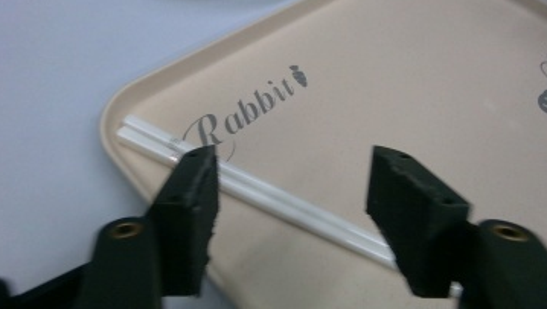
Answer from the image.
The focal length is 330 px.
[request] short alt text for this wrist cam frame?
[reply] Black gripper over a beige tray with white sticks
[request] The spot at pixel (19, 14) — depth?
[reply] 8.6 in.
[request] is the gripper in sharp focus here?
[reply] No, it's a bit blurry
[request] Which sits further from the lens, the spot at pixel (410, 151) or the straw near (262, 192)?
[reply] The spot at pixel (410, 151).
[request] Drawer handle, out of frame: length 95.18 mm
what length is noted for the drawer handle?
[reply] 95.18 mm
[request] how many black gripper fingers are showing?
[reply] Two
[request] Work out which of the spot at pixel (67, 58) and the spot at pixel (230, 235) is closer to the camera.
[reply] The spot at pixel (230, 235).
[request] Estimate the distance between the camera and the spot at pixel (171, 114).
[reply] 7.6 in.
